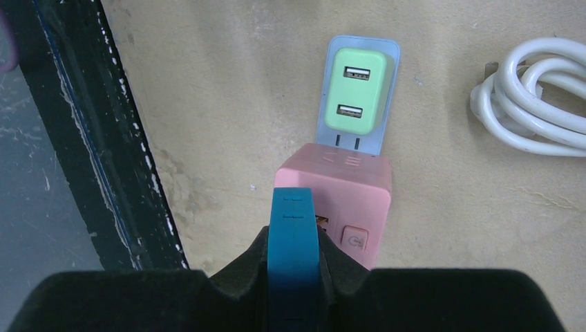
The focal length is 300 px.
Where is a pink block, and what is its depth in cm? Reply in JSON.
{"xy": [345, 174], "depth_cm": 15.4}
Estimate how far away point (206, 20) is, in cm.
22.9
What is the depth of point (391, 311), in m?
0.031
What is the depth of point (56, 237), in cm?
34.9
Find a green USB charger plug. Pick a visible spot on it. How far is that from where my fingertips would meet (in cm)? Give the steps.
Where the fingertips would meet: pixel (294, 223), depth ~ 14.8 cm
Green USB charger plug: pixel (363, 68), depth ~ 14.0 cm
Forward = object depth - fingertip depth = 14.0 - 14.8 = -0.8 cm
Right of the fingertips ~ 3.2 cm
Down from the fingertips ~ -7.3 cm
Total distance = sqrt(forward**2 + right**2 + down**2) = sqrt((-0.8)**2 + 3.2**2 + (-7.3)**2) = 8.0 cm
